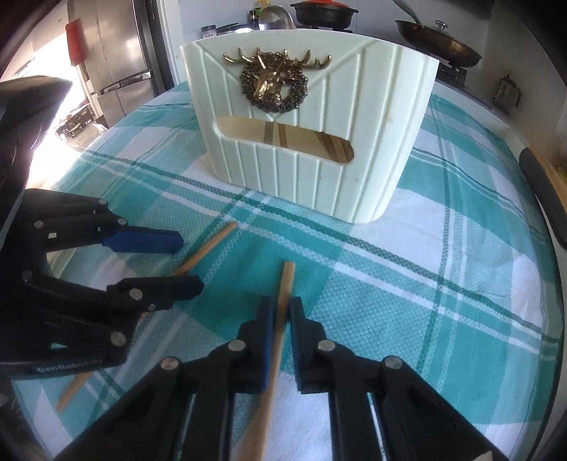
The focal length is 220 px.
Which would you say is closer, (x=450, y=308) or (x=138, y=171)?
(x=450, y=308)

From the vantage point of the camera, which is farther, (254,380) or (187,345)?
(187,345)

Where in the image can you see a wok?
[439, 42]

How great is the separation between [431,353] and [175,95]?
1.942ft

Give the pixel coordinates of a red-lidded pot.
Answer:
[322,12]

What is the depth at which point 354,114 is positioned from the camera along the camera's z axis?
0.087m

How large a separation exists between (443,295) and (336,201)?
104 millimetres

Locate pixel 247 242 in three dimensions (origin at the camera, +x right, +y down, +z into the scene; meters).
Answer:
(-0.023, -0.002, 0.150)

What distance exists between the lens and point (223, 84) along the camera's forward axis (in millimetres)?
101

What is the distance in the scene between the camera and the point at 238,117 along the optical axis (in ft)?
0.396

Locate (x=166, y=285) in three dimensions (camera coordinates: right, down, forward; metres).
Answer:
(-0.064, 0.023, 0.109)

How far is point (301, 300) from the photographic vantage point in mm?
117

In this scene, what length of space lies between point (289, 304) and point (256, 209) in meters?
0.081

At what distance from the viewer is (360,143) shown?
0.099 m

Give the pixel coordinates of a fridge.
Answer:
[109, 53]

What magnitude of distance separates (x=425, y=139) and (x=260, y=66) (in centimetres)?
26.1

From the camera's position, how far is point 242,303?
0.417ft

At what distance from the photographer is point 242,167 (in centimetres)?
15.8

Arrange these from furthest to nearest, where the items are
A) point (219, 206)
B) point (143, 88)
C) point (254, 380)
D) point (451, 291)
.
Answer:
point (143, 88)
point (219, 206)
point (451, 291)
point (254, 380)

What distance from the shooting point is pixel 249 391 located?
0.216ft
